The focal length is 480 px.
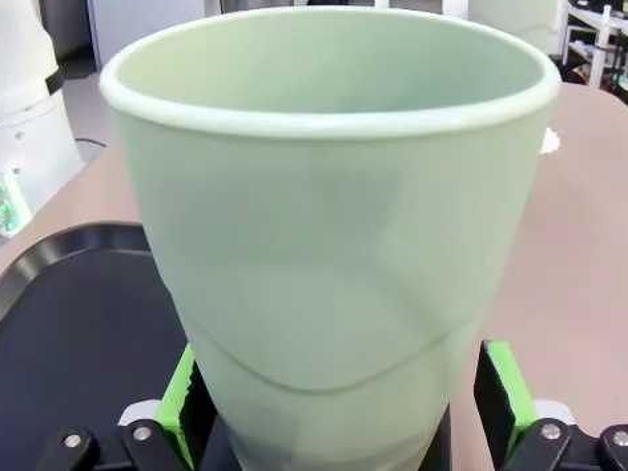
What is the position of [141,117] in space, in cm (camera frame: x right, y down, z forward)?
(-2.3, -1.5, 6.0)

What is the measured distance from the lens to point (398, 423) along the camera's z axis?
96 millimetres

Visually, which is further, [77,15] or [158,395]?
[77,15]

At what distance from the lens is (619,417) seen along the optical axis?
0.18 m

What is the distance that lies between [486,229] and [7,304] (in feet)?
0.95

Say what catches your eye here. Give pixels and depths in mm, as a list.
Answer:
- cup (335, 229): 60 mm

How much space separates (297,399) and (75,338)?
0.658ft

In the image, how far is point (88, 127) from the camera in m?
2.82

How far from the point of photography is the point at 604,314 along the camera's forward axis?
0.24m

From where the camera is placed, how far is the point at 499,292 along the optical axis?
0.26 metres

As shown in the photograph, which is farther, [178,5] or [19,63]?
[178,5]

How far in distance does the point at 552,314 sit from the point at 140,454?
22.8cm

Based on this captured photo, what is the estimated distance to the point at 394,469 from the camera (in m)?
0.12

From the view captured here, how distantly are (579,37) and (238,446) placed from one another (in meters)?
3.36

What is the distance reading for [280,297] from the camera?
2.74 inches

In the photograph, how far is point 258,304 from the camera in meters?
0.07

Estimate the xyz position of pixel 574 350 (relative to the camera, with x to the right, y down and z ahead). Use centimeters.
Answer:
(13.4, 6.1, 22.1)

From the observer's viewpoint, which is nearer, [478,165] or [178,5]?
[478,165]
